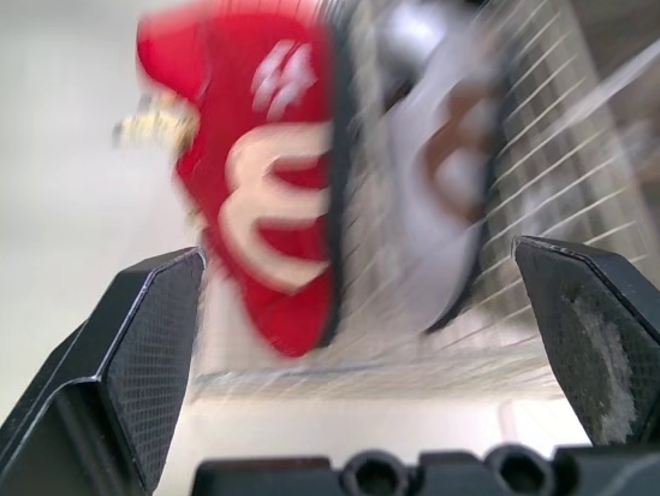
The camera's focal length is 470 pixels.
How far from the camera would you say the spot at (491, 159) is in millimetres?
205 millimetres
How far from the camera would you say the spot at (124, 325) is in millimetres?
66 millimetres
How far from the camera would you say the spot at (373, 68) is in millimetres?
202 millimetres
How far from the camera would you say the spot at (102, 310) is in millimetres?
69 millimetres
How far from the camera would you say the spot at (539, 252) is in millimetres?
95 millimetres
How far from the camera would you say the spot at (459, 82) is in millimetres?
194 millimetres
